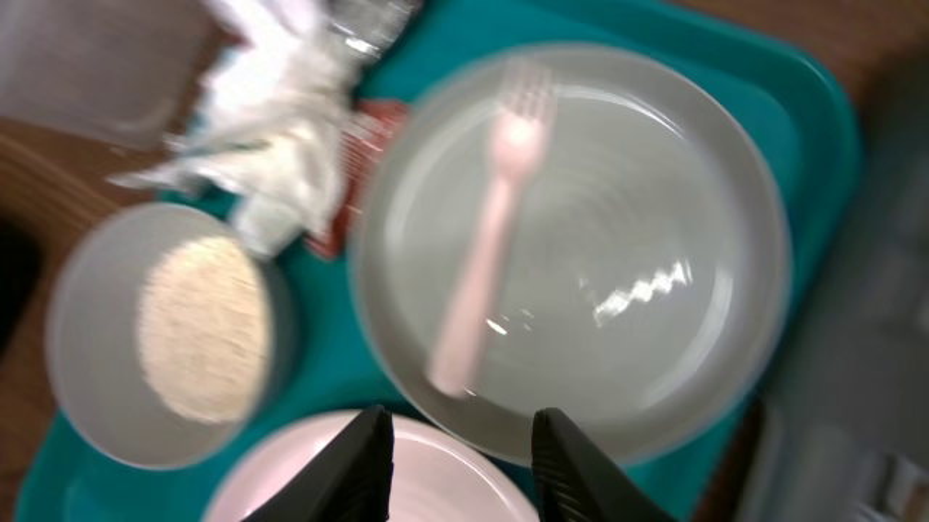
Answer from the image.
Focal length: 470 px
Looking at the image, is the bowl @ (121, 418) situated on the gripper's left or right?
left

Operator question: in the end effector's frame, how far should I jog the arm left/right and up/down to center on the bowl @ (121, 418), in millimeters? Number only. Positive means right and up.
-167, -95

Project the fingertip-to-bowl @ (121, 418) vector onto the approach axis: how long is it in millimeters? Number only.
103

